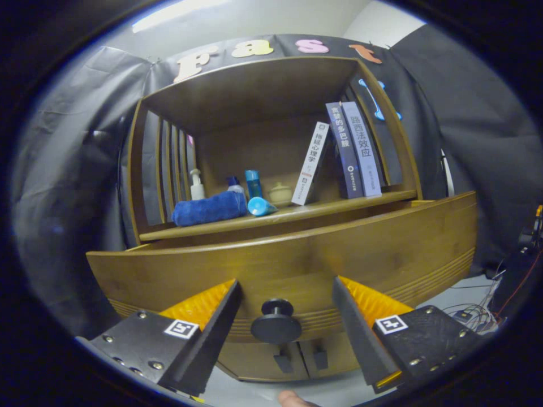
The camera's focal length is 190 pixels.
1. the camera and the spot at x=198, y=297 more than 20 cm apart? Write 1 for yes and 0 for no.
0
2. Which is further into the scene, the pale blue bottle seen at x=254, y=186 or the spot at x=340, y=246?
pale blue bottle seen at x=254, y=186
3. Could you estimate how far the countertop seen at x=315, y=210 is from the camera? Give it in centimetres. Just the number.
26.8
4. So how far is the drawer knob seen at x=276, y=323 from the white pump bottle seen at x=196, y=186? Give it in centimetres. Just the number.
53.7
